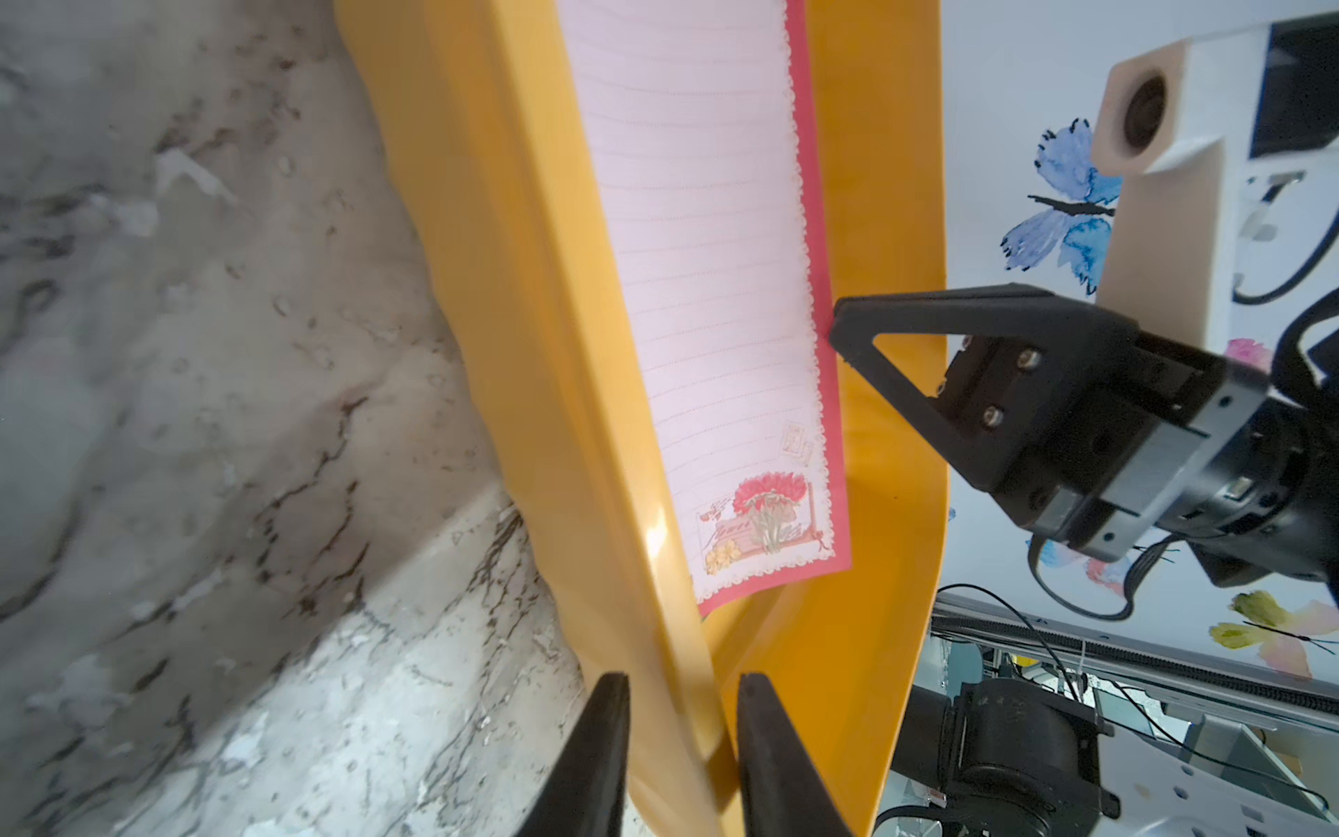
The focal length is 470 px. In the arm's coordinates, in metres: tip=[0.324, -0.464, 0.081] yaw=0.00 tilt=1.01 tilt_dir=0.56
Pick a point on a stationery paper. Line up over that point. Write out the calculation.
Stationery paper: pixel (694, 94)
Where the gripper would land: (506, 621)
Gap right in the picture ≈ 0.032 m
Gap up in the picture ≈ 0.137 m
Picture right, in the arm's axes = (cos(yaw), sin(yaw)) = (cos(0.00), sin(0.00)) = (1.000, 0.000)
Picture up, in the arm's axes = (-sin(yaw), cos(yaw)) = (0.000, 1.000)
Move = gap right · picture right + gap up · picture up = 0.032 · (1.000, 0.000) + 0.137 · (0.000, 1.000) = (0.032, 0.137) m
Target = tip + move = (0.324, -0.464) + (0.032, 0.137) = (0.356, -0.327) m
Distance to move = √(0.032² + 0.137²) = 0.141 m
Lined up to begin with (within 0.02 m)? 0.141 ≥ 0.02, so no
